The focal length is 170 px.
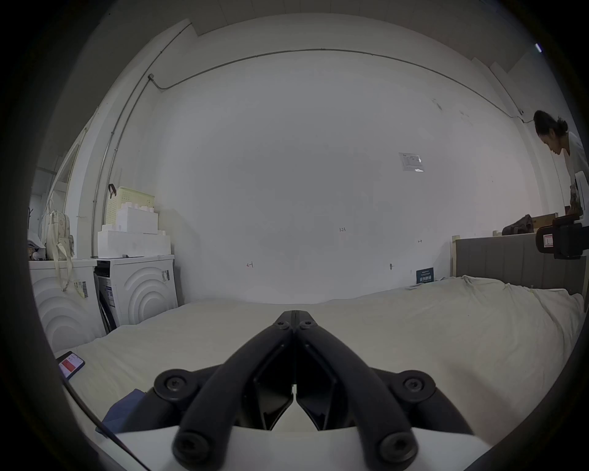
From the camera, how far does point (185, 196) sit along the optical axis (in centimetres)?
124.4

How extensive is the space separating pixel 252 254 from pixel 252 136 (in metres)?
0.929

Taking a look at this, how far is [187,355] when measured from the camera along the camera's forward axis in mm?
424

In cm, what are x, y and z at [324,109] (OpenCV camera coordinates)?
(24.6, -106.5, 120.1)

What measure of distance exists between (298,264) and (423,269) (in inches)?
37.78

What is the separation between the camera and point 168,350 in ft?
1.403

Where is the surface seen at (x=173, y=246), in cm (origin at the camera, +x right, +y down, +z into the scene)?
(-101.3, 8.8, 122.8)

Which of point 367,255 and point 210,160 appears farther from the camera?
point 210,160

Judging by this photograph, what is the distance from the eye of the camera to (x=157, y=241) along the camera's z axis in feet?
3.288

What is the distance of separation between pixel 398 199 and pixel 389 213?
0.137m

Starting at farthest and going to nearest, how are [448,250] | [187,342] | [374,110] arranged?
[374,110]
[448,250]
[187,342]

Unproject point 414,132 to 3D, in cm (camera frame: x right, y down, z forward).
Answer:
(108.0, -93.2, 114.2)

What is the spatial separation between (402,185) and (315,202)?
0.693 m

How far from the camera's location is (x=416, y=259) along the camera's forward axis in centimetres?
108.9

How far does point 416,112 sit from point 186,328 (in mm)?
2432

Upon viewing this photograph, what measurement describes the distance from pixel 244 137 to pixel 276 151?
312 millimetres

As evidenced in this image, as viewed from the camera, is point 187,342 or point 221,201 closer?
point 187,342

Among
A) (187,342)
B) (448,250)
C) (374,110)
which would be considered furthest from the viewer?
(374,110)

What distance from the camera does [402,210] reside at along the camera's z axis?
44.11 inches

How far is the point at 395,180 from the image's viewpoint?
1136 mm

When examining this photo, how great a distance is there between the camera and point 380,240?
1.120 meters

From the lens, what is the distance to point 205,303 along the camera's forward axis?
1041mm
